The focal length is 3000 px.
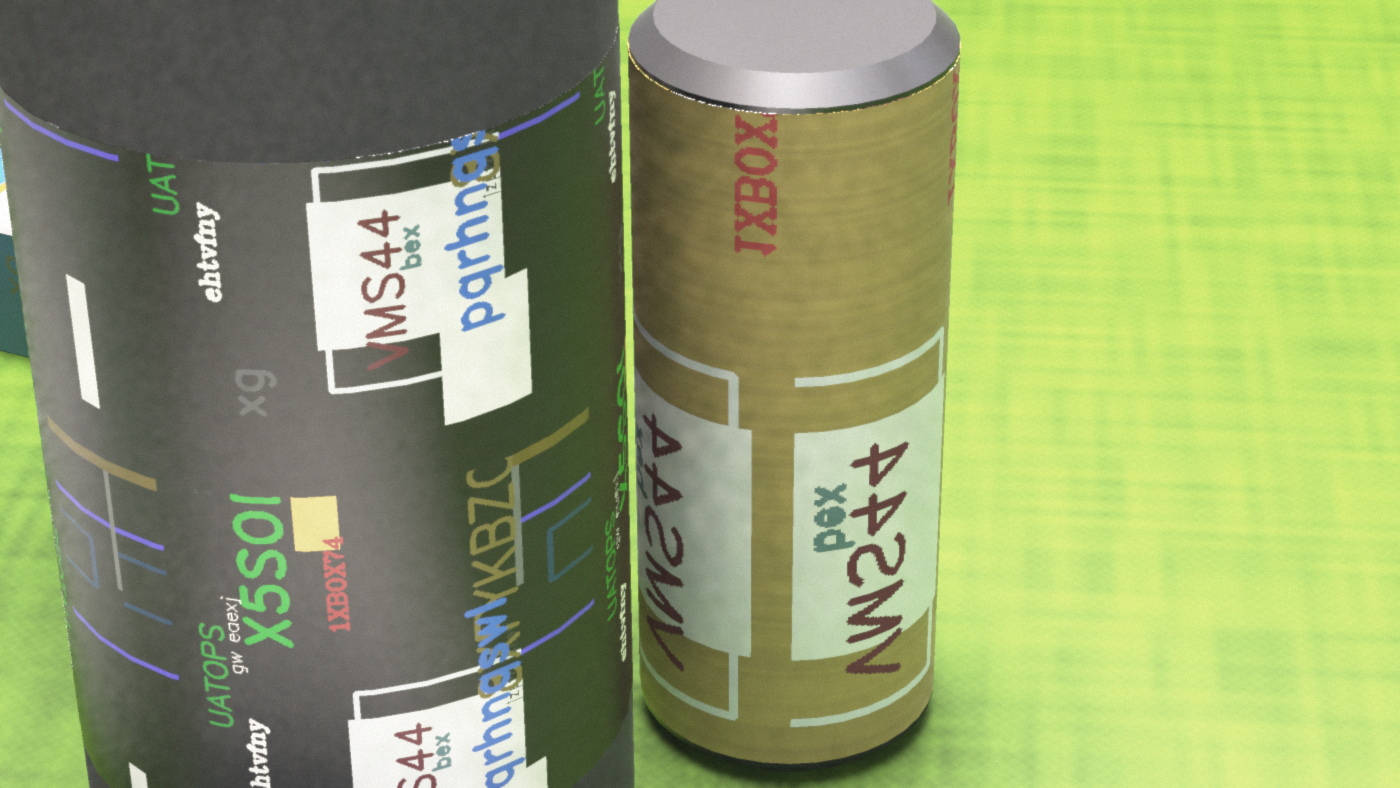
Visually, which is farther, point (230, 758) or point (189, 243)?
point (230, 758)

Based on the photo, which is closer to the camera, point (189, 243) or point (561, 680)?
point (189, 243)

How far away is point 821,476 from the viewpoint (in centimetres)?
49.0

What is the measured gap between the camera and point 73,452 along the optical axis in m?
0.43

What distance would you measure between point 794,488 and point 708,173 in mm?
57

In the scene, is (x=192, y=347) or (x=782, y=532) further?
(x=782, y=532)

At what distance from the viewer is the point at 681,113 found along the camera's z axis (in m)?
0.46

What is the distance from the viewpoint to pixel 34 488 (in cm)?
60.7

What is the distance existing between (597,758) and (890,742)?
8.0 cm

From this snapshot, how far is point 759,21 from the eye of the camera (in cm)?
47.4

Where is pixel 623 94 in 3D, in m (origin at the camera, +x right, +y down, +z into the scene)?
(-0.019, -0.076, 0.765)

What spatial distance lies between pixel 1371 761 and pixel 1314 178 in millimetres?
229

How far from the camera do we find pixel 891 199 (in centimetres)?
46.9

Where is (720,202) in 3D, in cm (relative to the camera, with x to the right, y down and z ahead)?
(0.3, -3.0, 46.8)

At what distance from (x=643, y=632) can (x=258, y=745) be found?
0.11 m

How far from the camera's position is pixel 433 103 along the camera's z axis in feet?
1.27

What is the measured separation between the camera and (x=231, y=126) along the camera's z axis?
38.3cm
